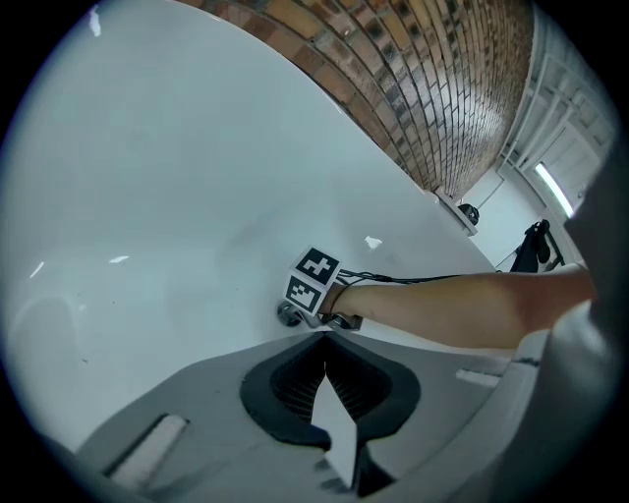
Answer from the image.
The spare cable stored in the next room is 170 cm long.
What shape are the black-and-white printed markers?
The markers are square.
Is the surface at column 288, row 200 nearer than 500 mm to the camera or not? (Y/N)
Y
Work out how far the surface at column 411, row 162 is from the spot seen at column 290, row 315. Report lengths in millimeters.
856 mm
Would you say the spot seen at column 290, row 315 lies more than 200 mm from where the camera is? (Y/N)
Y
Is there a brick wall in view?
Yes, there is a brick wall in view.
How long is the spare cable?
The spare cable is 170 cm long.
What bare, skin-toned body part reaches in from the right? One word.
Arm
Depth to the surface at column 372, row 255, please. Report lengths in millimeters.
459 mm
